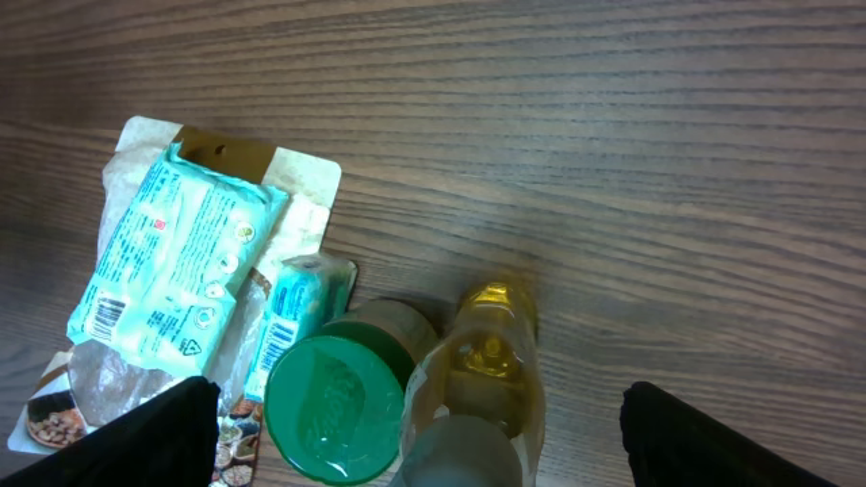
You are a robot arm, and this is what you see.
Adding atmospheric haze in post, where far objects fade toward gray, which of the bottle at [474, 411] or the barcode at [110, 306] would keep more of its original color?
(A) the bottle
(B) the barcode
(A) the bottle
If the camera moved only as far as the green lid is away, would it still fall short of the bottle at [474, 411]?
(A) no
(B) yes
(A) no
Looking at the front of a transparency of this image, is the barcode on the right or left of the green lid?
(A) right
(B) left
(B) left
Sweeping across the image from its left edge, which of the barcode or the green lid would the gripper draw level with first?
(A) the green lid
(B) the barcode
(B) the barcode
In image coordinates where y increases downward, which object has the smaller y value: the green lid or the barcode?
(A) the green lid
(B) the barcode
(B) the barcode
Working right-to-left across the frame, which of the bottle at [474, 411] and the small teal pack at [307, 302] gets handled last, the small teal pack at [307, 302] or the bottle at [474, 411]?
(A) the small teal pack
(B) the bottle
(A) the small teal pack
